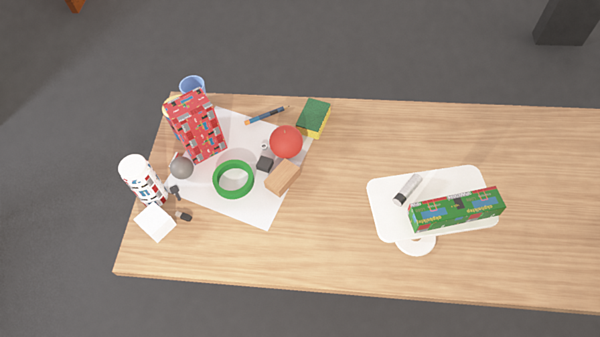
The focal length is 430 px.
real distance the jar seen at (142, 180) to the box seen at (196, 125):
0.169 m
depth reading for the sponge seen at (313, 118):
1.088 m
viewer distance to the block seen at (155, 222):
0.951 m
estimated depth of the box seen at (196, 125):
0.971 m
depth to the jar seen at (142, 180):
0.913 m
